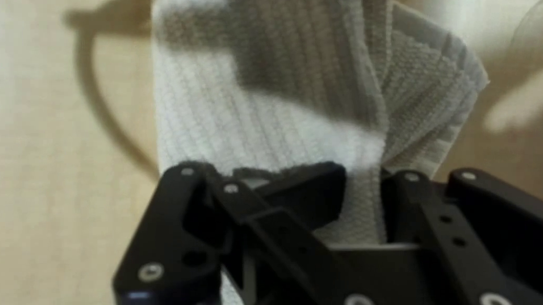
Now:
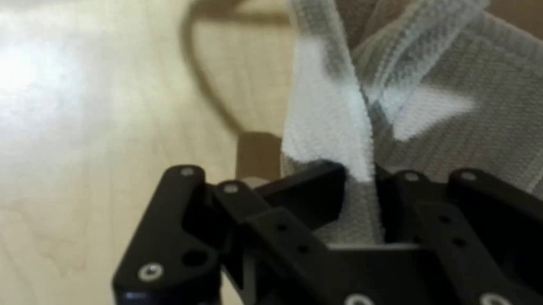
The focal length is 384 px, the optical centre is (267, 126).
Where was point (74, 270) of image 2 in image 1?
out of view
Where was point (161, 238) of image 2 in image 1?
on the gripper
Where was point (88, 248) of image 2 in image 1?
out of view
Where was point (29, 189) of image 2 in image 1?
out of view
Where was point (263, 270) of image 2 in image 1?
on the gripper
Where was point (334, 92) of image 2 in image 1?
moved
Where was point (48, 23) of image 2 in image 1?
out of view
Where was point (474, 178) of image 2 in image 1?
on the gripper
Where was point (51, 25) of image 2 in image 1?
out of view
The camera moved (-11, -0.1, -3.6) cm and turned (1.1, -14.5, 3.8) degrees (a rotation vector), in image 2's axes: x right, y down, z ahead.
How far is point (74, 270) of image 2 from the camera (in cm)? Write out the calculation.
Match in image 1: out of view, so can't triangulate
Depth: about 18.5 cm
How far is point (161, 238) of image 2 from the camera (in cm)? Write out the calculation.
Match in image 1: it moves with the camera, so can't triangulate
Depth: about 9.7 cm
